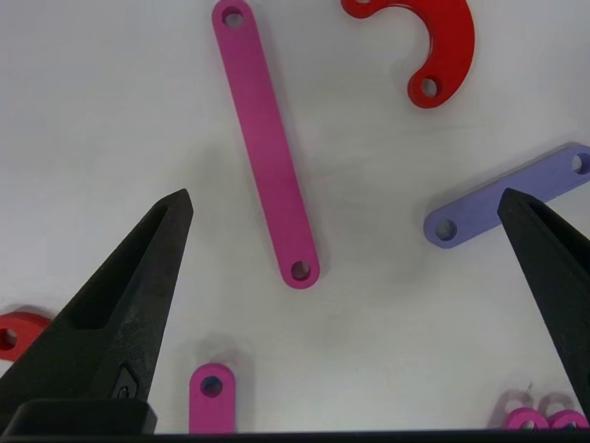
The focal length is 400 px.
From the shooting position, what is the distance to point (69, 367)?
0.228 ft

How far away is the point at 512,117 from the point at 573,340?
0.428 feet

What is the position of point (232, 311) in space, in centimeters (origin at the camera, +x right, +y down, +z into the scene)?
(-2.9, 4.1, 18.4)

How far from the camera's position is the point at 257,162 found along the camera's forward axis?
17.4 cm

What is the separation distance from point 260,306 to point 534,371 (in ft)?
0.452

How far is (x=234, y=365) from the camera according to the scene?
18.6cm

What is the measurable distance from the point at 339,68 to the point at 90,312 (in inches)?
5.73

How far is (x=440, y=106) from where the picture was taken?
7.11 inches

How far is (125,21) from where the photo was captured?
17.8cm

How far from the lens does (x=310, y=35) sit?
179 millimetres

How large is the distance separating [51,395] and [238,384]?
131mm

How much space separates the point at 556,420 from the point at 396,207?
0.126 m

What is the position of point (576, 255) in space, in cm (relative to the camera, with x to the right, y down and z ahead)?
(6.6, 0.8, 8.8)

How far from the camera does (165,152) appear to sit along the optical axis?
0.181 m

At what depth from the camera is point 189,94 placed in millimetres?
180

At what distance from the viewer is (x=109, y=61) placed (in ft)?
0.587

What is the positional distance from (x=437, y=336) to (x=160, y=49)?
0.183m

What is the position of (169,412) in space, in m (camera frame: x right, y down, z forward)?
(-0.058, 0.088, 0.187)
